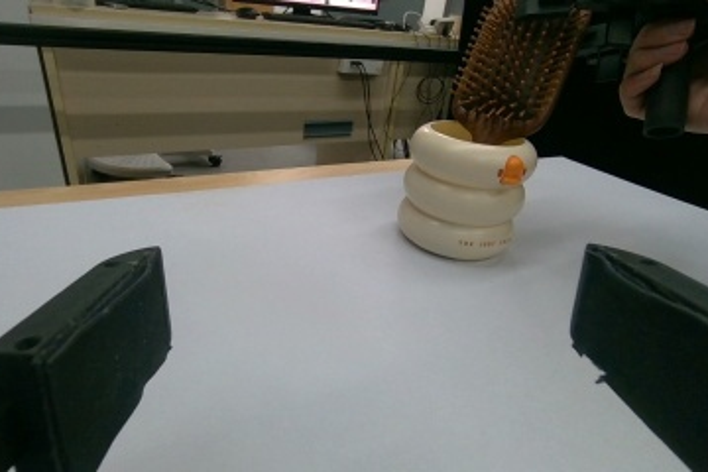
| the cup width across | 0.10 m |
